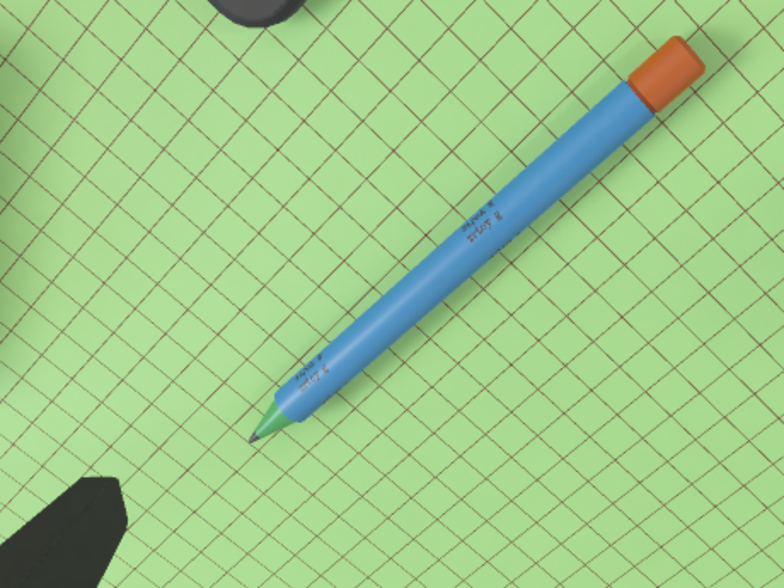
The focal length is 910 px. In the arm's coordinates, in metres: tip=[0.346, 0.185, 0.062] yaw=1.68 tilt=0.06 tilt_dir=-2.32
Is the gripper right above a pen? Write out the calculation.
Pen: at (488, 230)
Going straight down, the gripper lands at: (494, 292)
Offset right in the image ≈ 0.000 m
Offset up in the image ≈ 0.018 m
Image right, in the arm's axes = (cos(yaw), sin(yaw)) = (cos(1.68), sin(1.68)) = (-0.109, 0.994)
Image up, in the arm's axes = (-sin(yaw), cos(yaw)) = (-0.994, -0.109)
Move = offset right × image right + offset up × image up = 0.000 × (-0.109, 0.994) + 0.018 × (-0.994, -0.109) = (-0.018, -0.002) m
Goal = tip + move = (0.346, 0.185) + (-0.018, -0.002) = (0.328, 0.183) m
Length of the move = √((-0.018)² + (-0.002)²) = 0.018 m
Lined up (within 0.02 m)? 0.018 < 0.02, so yes
